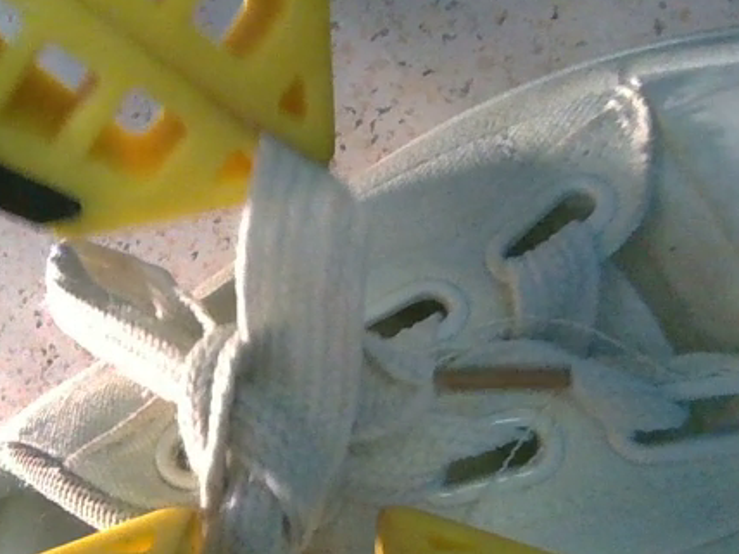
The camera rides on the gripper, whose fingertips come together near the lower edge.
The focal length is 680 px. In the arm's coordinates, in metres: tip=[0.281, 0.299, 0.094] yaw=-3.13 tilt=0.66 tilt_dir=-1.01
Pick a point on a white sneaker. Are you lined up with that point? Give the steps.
White sneaker: at (582, 271)
Spot straight below the gripper: (287, 542)
Offset right in the picture ≈ 0.040 m
Offset up in the picture ≈ 0.039 m
Picture right, in the arm's axes = (cos(yaw), sin(yaw)) = (cos(-3.13), sin(-3.13)) = (-1.000, -0.012)
Picture up, in the arm's axes = (-sin(yaw), cos(yaw)) = (0.012, -1.000)
Move = offset right * picture right + offset up * picture up = 0.040 * (-1.000, -0.012) + 0.039 * (0.012, -1.000) = (-0.040, -0.039) m
New position = tip + move = (0.281, 0.299) + (-0.040, -0.039) = (0.241, 0.260) m
Length of the move = sqrt((-0.040)^2 + (-0.039)^2) = 0.056 m
Lined up (within 0.02 m)? 0.056 >= 0.02, so no
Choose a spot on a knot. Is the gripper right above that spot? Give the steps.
Knot: at (211, 366)
Spot straight below the gripper: (287, 542)
Offset right in the picture ≈ -0.008 m
Offset up in the picture ≈ 0.024 m
Picture right, in the arm's axes = (cos(yaw), sin(yaw)) = (cos(-3.13), sin(-3.13)) = (-1.000, -0.012)
Picture up, in the arm's axes = (-sin(yaw), cos(yaw)) = (0.012, -1.000)
Move = offset right * picture right + offset up * picture up = -0.008 * (-1.000, -0.012) + 0.024 * (0.012, -1.000) = (0.008, -0.024) m
New position = tip + move = (0.281, 0.299) + (0.008, -0.024) = (0.289, 0.275) m
Length of the move = sqrt(0.008^2 + (-0.024)^2) = 0.025 m
Lined up (within 0.02 m)? 0.025 >= 0.02, so no
